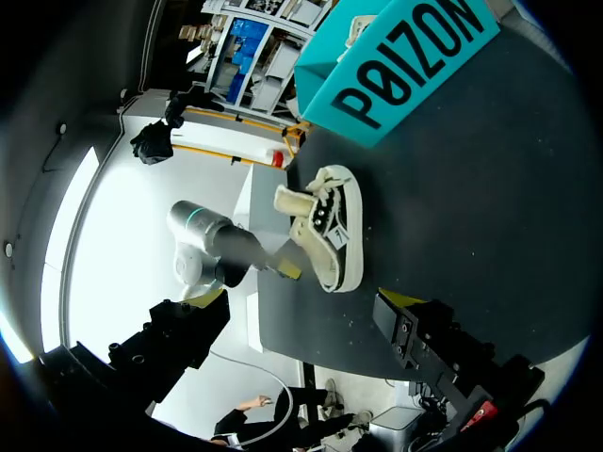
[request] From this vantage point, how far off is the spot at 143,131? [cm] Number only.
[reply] 113.0
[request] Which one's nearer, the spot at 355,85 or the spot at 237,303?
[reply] spot at 355,85
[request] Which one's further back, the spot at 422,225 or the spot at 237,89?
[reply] spot at 237,89
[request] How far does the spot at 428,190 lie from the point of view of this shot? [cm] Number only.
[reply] 23.8
